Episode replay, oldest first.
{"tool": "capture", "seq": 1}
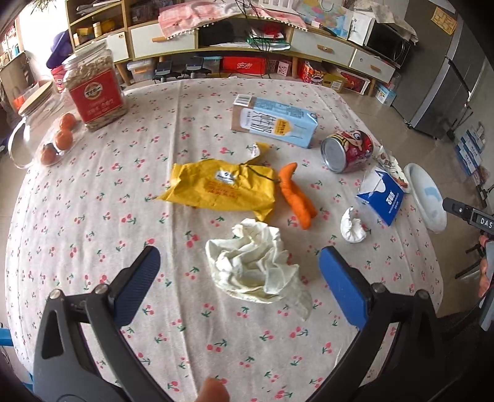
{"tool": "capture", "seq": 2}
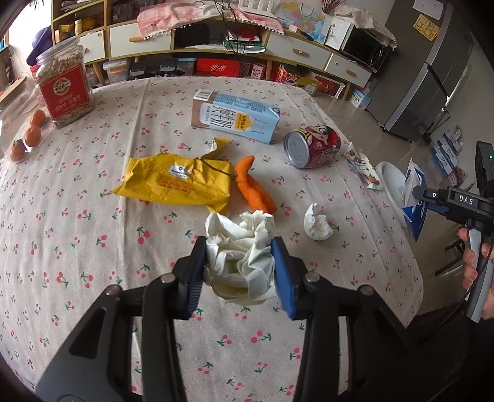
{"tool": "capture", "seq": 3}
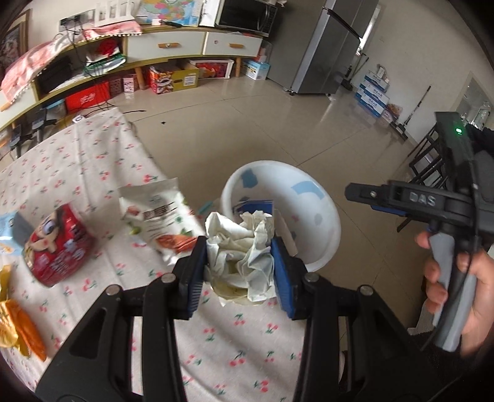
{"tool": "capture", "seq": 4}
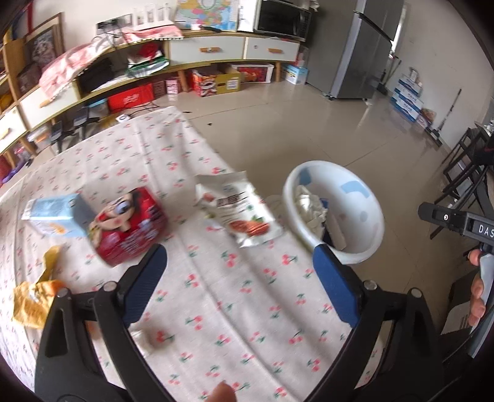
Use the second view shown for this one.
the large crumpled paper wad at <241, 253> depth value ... 4.2 inches.
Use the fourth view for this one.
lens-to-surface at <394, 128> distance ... 51.2 inches.
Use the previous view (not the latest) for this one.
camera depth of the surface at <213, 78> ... 47.4 inches.
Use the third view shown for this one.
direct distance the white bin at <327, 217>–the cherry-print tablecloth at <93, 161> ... 14.9 inches.
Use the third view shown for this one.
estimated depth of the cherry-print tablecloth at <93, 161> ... 8.3 inches.
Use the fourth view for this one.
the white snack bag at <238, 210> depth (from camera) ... 9.0 inches.
